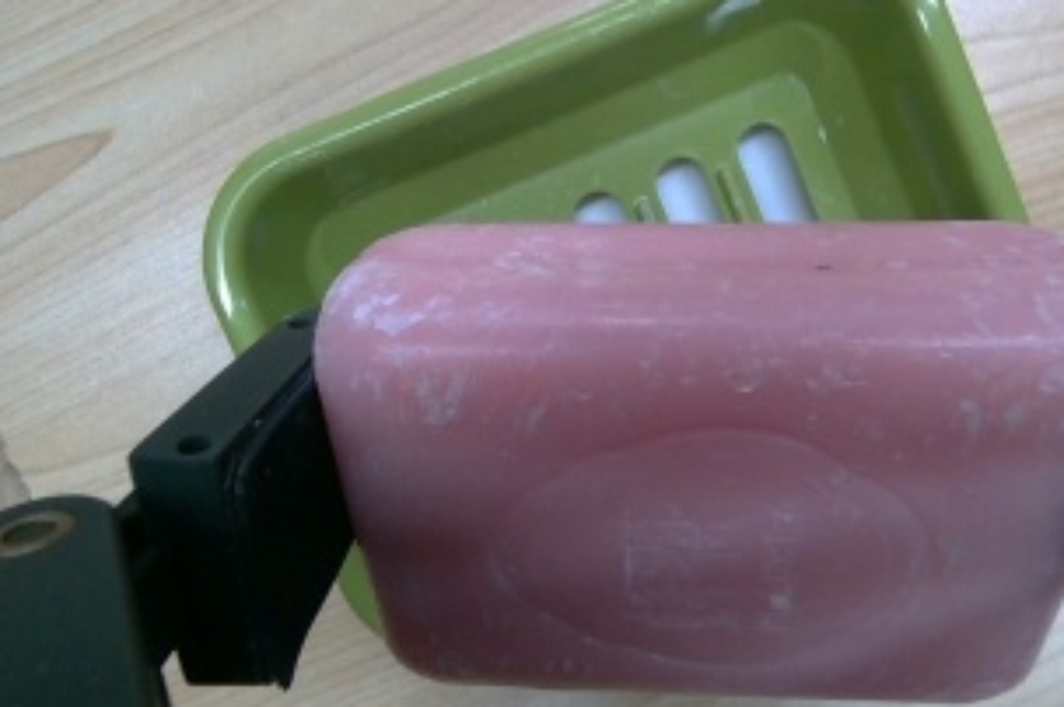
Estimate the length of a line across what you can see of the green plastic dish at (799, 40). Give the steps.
Actual size: about 12.1 cm
Opposite edges: (226, 185), (965, 63)
Size in the image = sqrt((965 - 226)^2 + (185 - 63)^2) = 749 px
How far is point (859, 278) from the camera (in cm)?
6.9
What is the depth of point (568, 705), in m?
0.162
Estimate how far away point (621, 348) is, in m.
0.067
